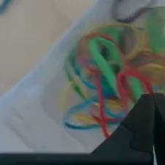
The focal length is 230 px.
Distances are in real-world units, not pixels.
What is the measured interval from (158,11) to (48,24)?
9.8 centimetres

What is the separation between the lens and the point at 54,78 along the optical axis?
0.222 meters

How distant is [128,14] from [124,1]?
0.039ft

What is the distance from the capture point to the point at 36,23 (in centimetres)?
21.4

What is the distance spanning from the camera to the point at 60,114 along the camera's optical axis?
22.7 centimetres

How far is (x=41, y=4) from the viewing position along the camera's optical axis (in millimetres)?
210

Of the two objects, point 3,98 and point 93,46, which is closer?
point 93,46

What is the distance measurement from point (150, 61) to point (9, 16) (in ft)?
0.430

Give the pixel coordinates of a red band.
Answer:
(127, 83)

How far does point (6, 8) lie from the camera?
21.6cm

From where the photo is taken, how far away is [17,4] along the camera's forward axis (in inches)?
8.41

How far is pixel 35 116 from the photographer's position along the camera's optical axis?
23.3cm

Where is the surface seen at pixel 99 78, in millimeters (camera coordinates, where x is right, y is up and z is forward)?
(15, 3, 208)

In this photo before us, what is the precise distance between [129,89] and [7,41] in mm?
117

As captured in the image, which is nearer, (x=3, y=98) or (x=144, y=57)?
(x=144, y=57)

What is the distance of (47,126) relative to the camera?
23.3 cm

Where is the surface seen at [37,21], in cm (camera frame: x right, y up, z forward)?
(-3.9, 5.4, 21.4)

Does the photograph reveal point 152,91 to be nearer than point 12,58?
Yes
